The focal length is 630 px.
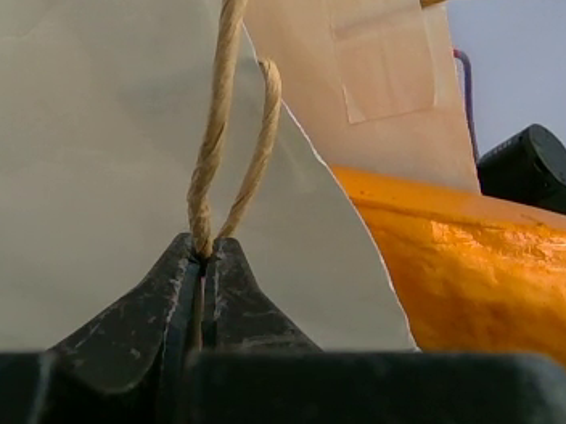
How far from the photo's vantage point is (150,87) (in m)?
0.174

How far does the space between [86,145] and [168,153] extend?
0.031m

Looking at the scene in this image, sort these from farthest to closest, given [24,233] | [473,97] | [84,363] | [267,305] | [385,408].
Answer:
1. [473,97]
2. [24,233]
3. [267,305]
4. [84,363]
5. [385,408]

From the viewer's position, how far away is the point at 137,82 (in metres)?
0.176

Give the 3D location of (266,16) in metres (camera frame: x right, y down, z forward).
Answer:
(-0.007, -0.082, 0.263)

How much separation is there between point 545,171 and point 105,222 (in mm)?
370

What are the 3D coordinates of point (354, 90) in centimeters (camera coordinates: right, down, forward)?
(2.7, -4.6, 23.9)

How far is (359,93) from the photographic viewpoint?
0.239 metres

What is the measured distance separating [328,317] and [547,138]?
1.274 ft

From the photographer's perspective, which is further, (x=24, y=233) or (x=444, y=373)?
(x=24, y=233)

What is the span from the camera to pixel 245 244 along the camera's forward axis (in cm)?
16.7

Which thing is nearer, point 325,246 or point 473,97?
point 325,246

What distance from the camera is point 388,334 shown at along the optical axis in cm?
17.5

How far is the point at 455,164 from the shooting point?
226mm

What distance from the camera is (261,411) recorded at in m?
0.032

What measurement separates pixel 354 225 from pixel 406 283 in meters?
0.029

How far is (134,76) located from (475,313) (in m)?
0.113

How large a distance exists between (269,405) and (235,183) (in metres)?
0.124

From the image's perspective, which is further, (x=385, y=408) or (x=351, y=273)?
(x=351, y=273)

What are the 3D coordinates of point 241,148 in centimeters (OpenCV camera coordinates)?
(-1.0, -1.5, 15.0)

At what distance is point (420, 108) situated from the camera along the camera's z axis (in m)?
0.228

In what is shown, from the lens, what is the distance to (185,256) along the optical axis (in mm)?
125

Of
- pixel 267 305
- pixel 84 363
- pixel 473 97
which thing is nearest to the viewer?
pixel 84 363
